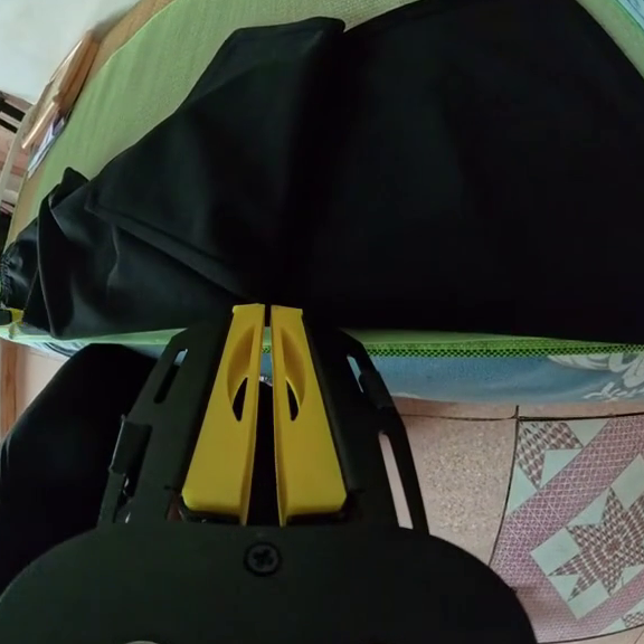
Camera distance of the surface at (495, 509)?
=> 0.821 m, roughly.
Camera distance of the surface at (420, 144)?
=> 0.229 m, roughly.
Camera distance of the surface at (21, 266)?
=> 0.570 m, roughly.
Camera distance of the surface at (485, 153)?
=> 0.203 m, roughly.
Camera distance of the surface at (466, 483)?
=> 0.874 m, roughly.
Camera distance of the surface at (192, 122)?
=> 0.294 m, roughly.
